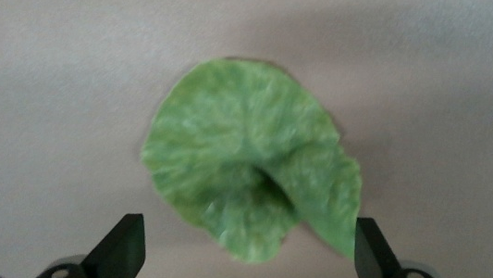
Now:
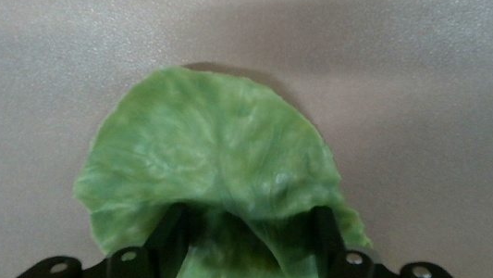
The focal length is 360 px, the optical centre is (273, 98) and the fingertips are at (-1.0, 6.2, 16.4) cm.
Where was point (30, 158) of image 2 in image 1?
[105, 136]
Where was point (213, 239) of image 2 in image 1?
[240, 184]
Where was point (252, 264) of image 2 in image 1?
[273, 204]
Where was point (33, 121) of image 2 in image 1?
[105, 110]
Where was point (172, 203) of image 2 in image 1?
[211, 163]
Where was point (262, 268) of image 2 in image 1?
[280, 207]
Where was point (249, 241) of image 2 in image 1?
[267, 185]
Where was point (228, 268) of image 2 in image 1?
[255, 206]
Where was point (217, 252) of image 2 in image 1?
[247, 195]
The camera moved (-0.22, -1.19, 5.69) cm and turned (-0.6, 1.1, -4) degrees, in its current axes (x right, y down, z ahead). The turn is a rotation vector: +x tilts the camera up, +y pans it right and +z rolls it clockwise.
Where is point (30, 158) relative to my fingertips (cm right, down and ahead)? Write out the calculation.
In image 1: (105, 136)
Lens distortion: small
With the camera's turn undone = (105, 136) rotated by (0.6, -1.1, 4) degrees = (95, 120)
Disparity in x = 95 - 30 = 65 px
Pixels from centre = 95 - 273 = -178 px
Depth = (focal length × move right - pixels from centre × move ahead) / disparity = (360 × (-0.22) - (-178) × 5.69) / 65 = (-79.2 - (-1012.82)) / 65 = 933.62 / 65 = 14.4 cm
Right of the camera = (x - centre x) × depth / focal length = (30 - 273) × 14.4 / 360 = -9.7 cm
Down from the camera = (y - centre y) × depth / focal length = (158 - 98) × 14.4 / 360 = 2.4 cm
Offset = (right, down, depth) - fingertips = (-9.7, 2.4, 14.4) - (-1.0, 6.2, 16.4) = (-8.7, -3.8, -2.0) cm
Between the fingers? no
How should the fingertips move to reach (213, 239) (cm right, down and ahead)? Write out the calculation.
In image 1: (240, 184)
Lens distortion: small
With the camera's turn undone = (240, 184) rotated by (0.6, -1.1, 4) degrees = (227, 177)
Disparity in y = 177 - 239 = -62 px
Pixels from centre = 177 - 98 = 79 px
Depth = (focal length × move down - pixels from centre × move ahead) / disparity = (360 × (-1.19) - 79 × 5.69) / (-62) = (-428.4 - 449.51) / (-62) = -877.91 / (-62) = 14.2 cm
Right of the camera = (x - centre x) × depth / focal length = (213 - 273) × 14.2 / 360 = -2.4 cm
Down from the camera = (y - centre y) × depth / focal length = (239 - 98) × 14.2 / 360 = 5.6 cm
Offset = (right, down, depth) - fingertips = (-2.4, 5.6, 14.2) - (-1.0, 6.2, 16.4) = (-1.4, -0.6, -2.2) cm
Between the fingers? yes
